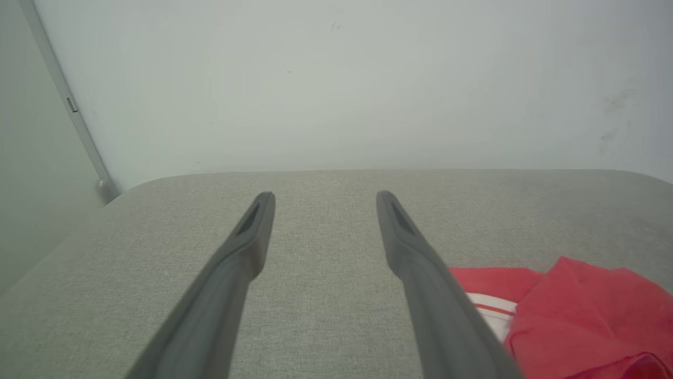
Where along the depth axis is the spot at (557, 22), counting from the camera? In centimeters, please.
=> Approx. 54 centimeters
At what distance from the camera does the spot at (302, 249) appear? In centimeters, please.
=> Approx. 30 centimeters
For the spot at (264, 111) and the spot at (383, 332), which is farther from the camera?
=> The spot at (264, 111)
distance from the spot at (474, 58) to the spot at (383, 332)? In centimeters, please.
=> Approx. 61 centimeters
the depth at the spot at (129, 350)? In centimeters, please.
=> Approx. 21 centimeters
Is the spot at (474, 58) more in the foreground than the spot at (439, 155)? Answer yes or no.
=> Yes
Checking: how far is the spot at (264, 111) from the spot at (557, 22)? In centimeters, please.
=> Approx. 70 centimeters
